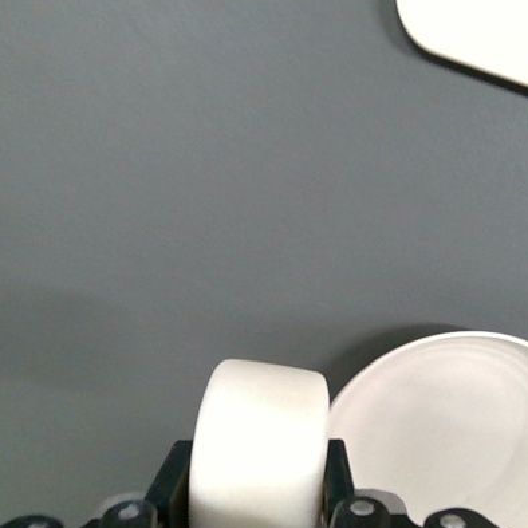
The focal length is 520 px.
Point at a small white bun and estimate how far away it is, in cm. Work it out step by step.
Location: (259, 468)
Opposite edges: (188, 464), (323, 478)
Apparent span = sqrt((323 - 188)^2 + (478 - 464)^2) = 136 px
Actual span: about 3.6 cm
Depth = focal length * actual span / apparent span = 520 * 3.6 / 136 = 13.8 cm
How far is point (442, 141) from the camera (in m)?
0.33
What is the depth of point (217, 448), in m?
0.14
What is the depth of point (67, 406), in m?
0.36
